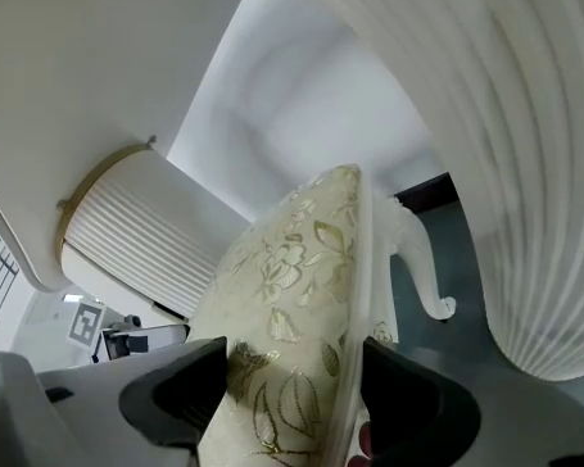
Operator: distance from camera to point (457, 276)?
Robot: About 369 millimetres.
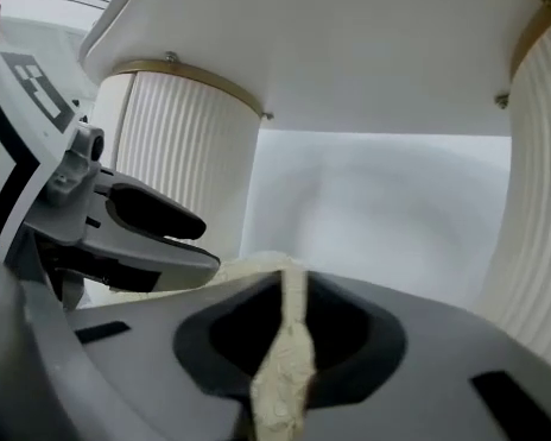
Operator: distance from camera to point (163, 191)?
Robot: About 263 millimetres.
